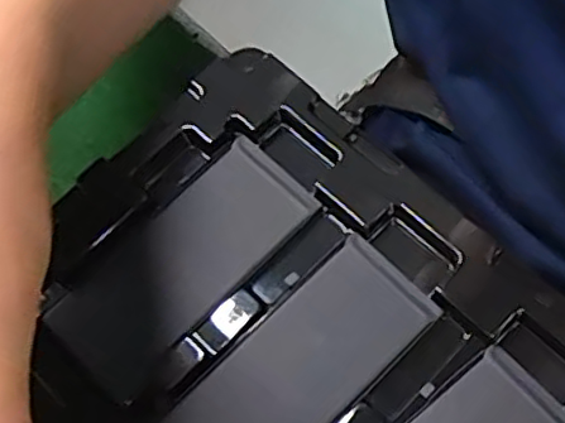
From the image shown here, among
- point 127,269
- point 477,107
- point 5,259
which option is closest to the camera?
point 5,259

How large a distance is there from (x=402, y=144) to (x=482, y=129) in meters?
0.060

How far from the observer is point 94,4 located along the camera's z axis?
10.42 inches

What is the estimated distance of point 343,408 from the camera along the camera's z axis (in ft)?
0.785

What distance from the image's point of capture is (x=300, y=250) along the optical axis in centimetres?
27.0

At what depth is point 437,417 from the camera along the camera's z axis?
0.233 metres

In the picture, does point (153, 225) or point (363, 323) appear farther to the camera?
point (153, 225)

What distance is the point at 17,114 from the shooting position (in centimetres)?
20.5

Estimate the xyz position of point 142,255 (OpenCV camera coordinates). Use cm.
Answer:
(-5.0, 1.7, 27.0)

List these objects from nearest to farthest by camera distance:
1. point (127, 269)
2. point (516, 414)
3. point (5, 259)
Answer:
point (5, 259)
point (516, 414)
point (127, 269)

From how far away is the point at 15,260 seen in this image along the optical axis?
189 mm

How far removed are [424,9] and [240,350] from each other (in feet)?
0.566

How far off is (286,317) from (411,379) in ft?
0.160

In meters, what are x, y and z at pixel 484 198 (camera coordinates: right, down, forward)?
(0.096, -0.006, 0.336)

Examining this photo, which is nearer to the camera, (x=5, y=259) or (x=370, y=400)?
(x=5, y=259)

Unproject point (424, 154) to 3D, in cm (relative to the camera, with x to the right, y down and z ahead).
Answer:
(7.0, -2.8, 35.7)

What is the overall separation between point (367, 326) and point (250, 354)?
0.136 ft

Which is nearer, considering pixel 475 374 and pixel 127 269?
pixel 475 374

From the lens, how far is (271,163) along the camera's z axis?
28.3 centimetres

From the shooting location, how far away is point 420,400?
0.777 feet

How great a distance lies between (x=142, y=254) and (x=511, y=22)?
0.505ft

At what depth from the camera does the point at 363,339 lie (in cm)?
24.7
